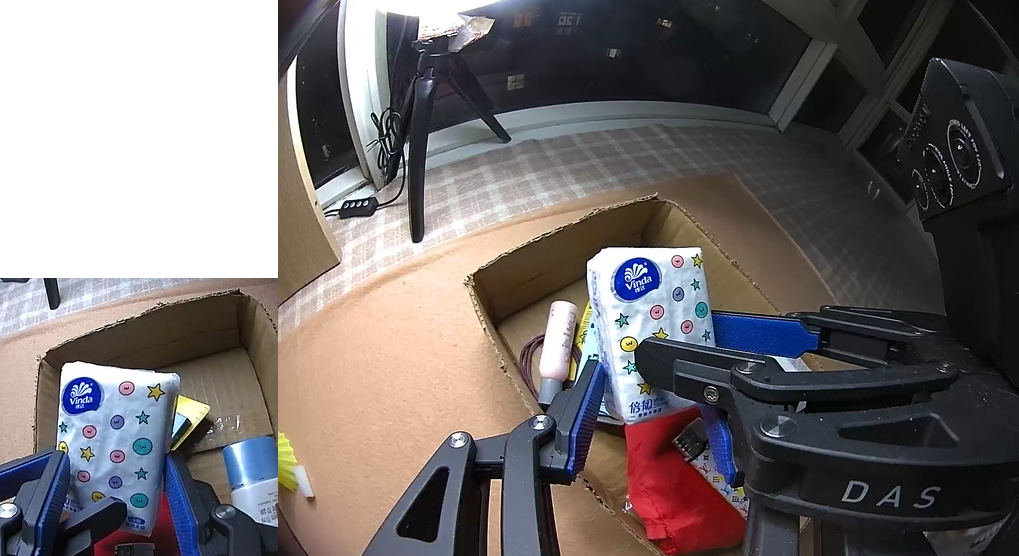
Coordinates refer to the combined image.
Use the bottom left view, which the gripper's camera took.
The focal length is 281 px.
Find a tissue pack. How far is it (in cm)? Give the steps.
Pixel: (116, 443)
Edges: (57, 442), (165, 455)
Size in the image = sqrt((165 - 57)^2 + (455 - 442)^2) = 109 px
Real size: about 4.8 cm
Distance from the camera = focal length * real size / size in the image = 281 * 4.8 / 109 = 12.4 cm
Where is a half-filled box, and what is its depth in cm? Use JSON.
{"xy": [250, 325], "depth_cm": 18.4}
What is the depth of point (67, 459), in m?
0.116
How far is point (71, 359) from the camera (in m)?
0.224
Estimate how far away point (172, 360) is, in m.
0.230
